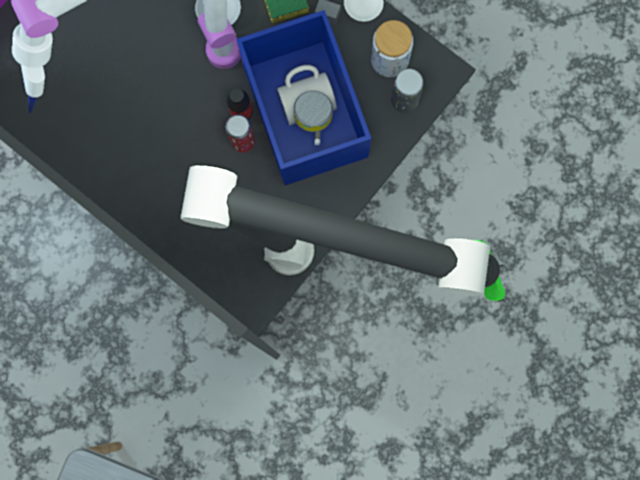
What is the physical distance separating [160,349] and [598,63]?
163.9cm

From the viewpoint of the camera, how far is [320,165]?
2.174 meters

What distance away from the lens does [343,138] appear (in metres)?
2.264

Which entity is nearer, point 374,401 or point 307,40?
point 307,40

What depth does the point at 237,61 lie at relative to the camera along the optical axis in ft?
7.506

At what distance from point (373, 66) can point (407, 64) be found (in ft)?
0.255

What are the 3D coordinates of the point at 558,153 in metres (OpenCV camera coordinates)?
(0.746, -0.270, 3.118)

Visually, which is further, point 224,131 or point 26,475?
point 26,475

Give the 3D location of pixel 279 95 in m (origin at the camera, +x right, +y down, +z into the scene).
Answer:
(-0.090, -0.322, 2.222)

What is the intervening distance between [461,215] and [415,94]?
3.273 feet

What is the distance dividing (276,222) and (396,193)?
1425 millimetres

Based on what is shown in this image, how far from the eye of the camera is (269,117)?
7.461 ft

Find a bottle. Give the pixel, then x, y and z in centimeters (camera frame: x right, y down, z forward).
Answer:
(239, 103), at (-17.5, -29.7, 216.9)

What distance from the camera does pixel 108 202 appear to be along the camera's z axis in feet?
7.385

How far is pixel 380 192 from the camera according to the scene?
10.189 feet

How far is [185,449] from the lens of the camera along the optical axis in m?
2.991

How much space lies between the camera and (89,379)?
3.027 meters

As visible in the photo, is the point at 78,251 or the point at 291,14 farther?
the point at 78,251
